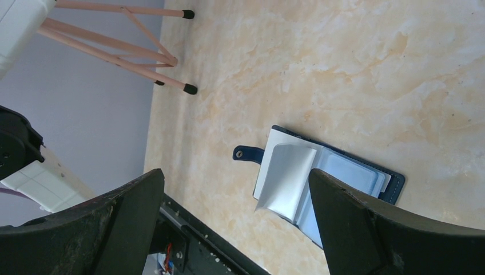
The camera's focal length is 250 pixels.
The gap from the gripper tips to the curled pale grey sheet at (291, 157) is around 14.4 centimetres.
